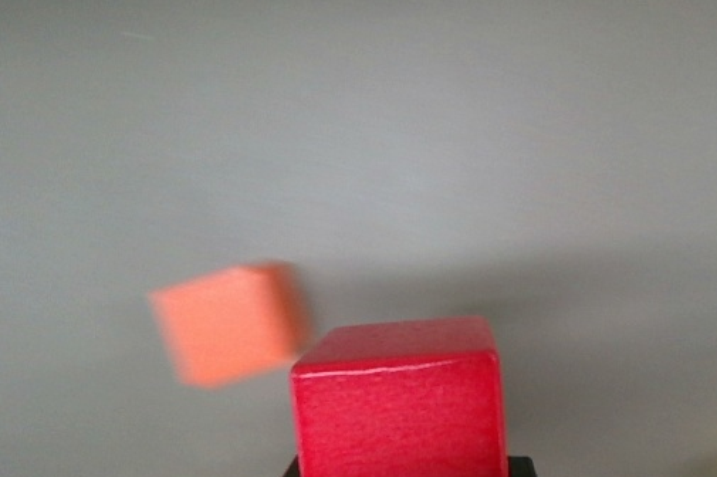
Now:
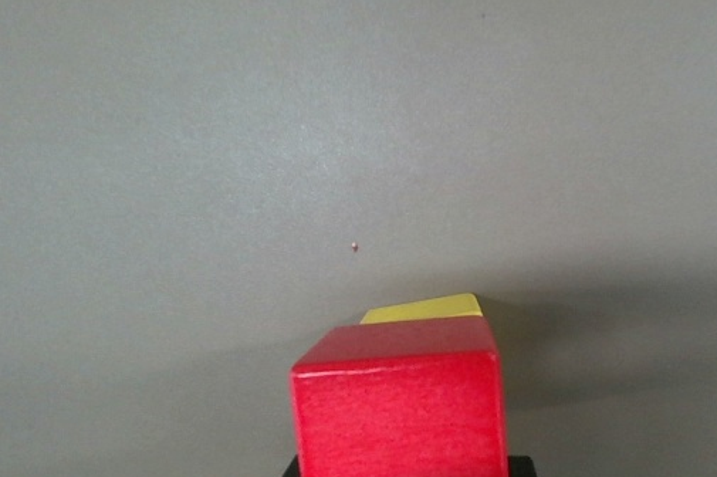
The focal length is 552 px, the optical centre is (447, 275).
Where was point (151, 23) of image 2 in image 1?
[626, 232]
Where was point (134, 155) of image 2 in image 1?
[604, 327]
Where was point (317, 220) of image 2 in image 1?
out of view
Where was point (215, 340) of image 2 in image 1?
[648, 462]
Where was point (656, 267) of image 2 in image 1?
out of view
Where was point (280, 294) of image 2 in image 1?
[700, 429]
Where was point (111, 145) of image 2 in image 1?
[588, 320]
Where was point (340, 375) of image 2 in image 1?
moved
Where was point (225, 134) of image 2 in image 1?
[672, 312]
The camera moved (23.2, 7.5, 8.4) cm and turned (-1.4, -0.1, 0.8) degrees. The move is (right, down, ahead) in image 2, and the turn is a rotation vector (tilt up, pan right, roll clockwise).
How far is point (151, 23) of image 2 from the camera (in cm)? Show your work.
Match in image 1: (626, 232)
Lens distortion: small
With the camera's turn undone = (626, 232) rotated by (1.4, 0.1, -0.8) degrees = (627, 216)
Shift in x = 627 - 151 = 476 px
Pixels from centre = 627 - 447 = 180 px
Depth = (focal length * move right - pixels from centre * move ahead) / shift = (552 * 23.2 - 180 * 8.4) / 476 = (12806.4 - 1512) / 476 = 11294.4 / 476 = 23.7 cm
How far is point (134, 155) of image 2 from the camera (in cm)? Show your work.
Match in image 1: (604, 327)
Lens distortion: small
With the camera's turn undone = (604, 327) rotated by (1.4, 0.1, -0.8) degrees = (605, 311)
Shift in x = 605 - 134 = 471 px
Pixels from centre = 605 - 447 = 158 px
Depth = (focal length * move right - pixels from centre * move ahead) / shift = (552 * 23.2 - 158 * 8.4) / 471 = (12806.4 - 1327.2) / 471 = 11479.2 / 471 = 24.4 cm
